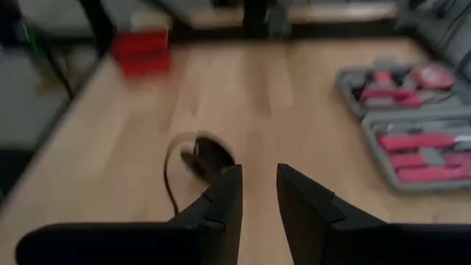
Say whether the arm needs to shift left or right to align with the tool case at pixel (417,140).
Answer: right
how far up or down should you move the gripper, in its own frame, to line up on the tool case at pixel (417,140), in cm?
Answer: 7.2 down
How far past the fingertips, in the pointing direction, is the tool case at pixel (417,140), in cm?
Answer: 21.9
